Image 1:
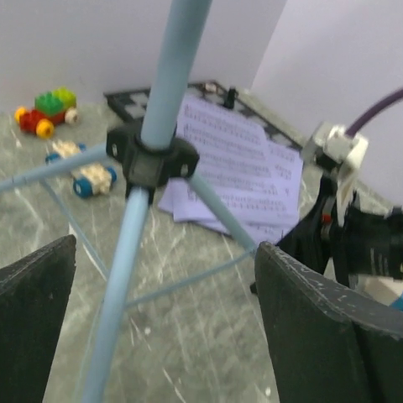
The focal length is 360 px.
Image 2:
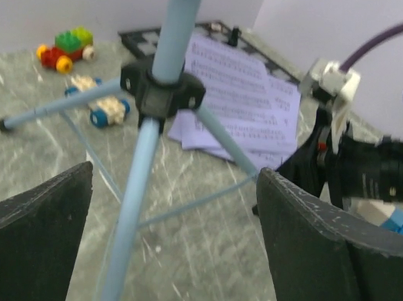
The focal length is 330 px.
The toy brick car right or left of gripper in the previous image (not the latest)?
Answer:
left
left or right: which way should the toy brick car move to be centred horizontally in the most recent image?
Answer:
right
